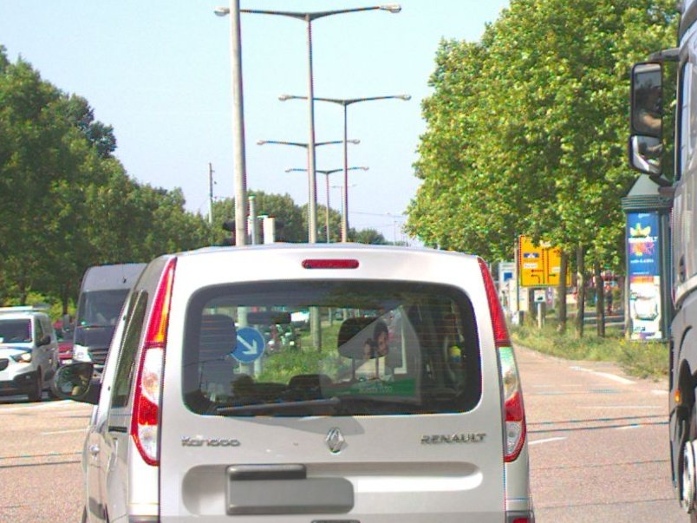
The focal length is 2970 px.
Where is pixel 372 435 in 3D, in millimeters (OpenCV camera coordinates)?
(93, 679, 11652)

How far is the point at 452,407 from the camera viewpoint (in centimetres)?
1182

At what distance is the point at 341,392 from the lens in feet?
40.2

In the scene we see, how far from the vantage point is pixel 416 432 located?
11.7m

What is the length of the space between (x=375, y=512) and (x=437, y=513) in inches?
9.7

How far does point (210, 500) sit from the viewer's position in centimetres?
1160

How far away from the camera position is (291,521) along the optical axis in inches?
464

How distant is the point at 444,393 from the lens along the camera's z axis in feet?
40.5

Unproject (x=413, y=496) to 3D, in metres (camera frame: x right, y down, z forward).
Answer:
(0.26, 0.92, 11.66)

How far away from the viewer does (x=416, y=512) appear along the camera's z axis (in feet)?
38.3

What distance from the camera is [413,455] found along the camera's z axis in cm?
1170

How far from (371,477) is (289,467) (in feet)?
1.07

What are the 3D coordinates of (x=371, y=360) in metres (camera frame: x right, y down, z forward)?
(0.09, 0.38, 11.67)

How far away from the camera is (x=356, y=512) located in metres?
11.8
